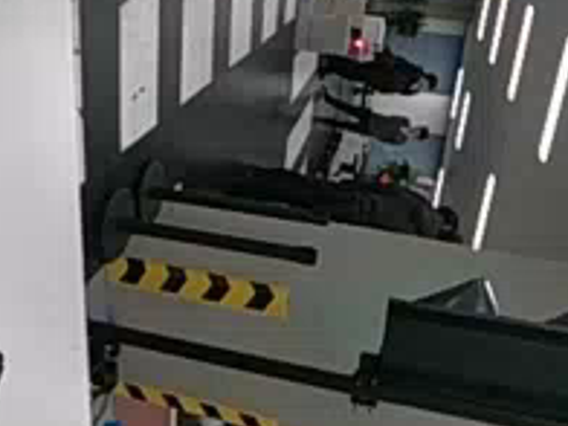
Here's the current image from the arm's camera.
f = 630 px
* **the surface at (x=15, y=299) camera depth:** 0.6 m.
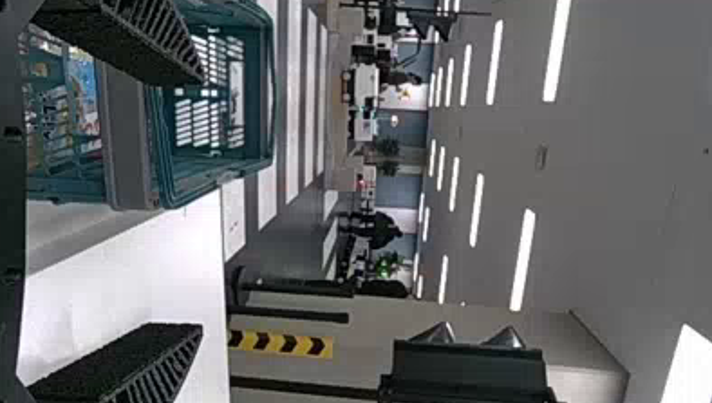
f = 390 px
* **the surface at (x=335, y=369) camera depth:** 2.7 m.
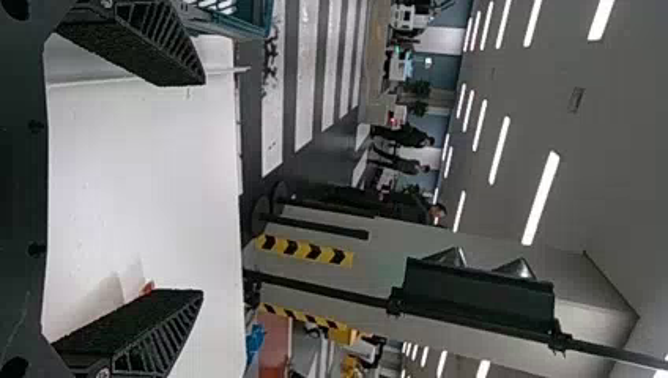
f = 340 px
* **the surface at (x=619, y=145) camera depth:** 2.7 m.
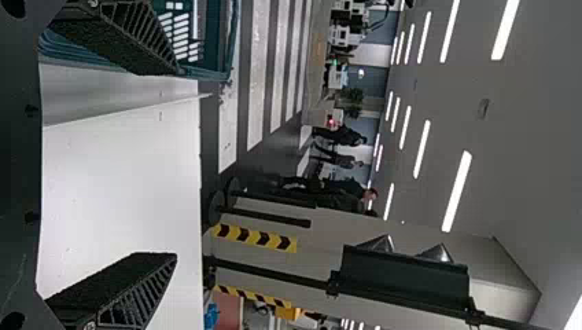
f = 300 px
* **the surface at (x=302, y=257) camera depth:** 2.7 m.
